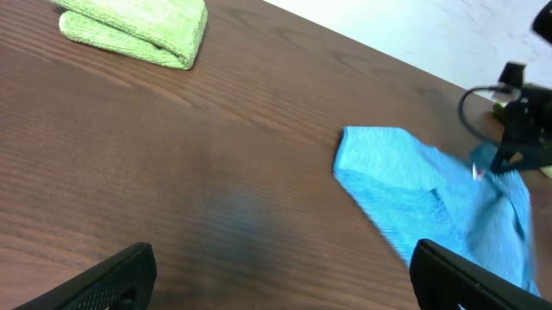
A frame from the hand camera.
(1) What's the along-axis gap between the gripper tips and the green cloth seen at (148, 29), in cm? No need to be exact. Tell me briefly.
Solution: Still 26 centimetres.
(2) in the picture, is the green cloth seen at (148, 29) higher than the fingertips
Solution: Yes.
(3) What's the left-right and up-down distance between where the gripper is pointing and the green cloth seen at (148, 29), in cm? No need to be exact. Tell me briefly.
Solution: About 14 centimetres to the left and 6 centimetres up.
